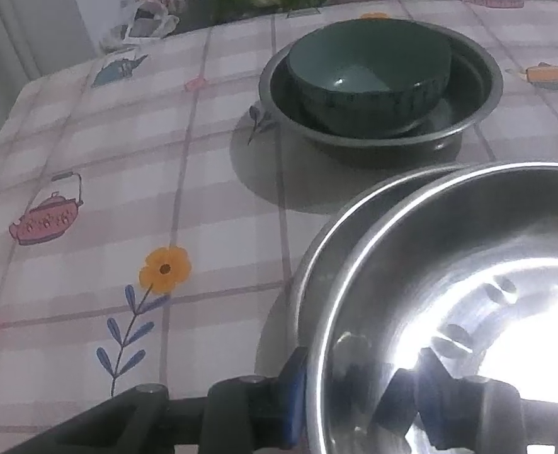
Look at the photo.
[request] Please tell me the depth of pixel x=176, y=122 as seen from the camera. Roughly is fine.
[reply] 396 millimeters
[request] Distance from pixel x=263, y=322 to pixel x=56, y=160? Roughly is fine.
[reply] 275 millimeters
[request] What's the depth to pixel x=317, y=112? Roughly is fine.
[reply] 300 millimeters
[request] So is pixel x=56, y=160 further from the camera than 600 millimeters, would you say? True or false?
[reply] false
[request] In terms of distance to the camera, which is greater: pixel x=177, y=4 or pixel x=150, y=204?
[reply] pixel x=177, y=4
